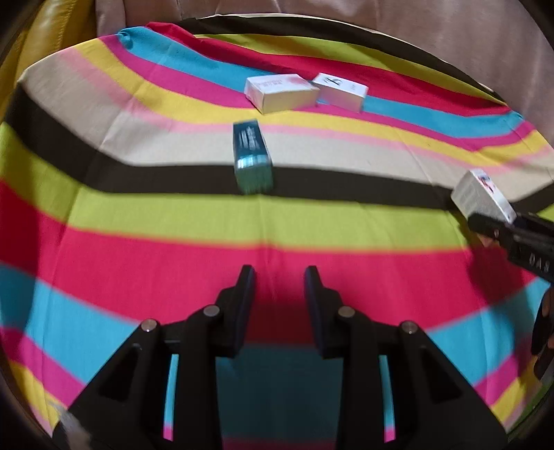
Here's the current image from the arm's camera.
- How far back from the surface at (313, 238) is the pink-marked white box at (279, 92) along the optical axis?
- 3.6 inches behind.
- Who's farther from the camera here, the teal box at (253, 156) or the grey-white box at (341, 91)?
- The grey-white box, by depth.
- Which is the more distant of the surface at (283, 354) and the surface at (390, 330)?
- Probably the surface at (283, 354).
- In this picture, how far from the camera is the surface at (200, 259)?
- Around 5.4 inches.
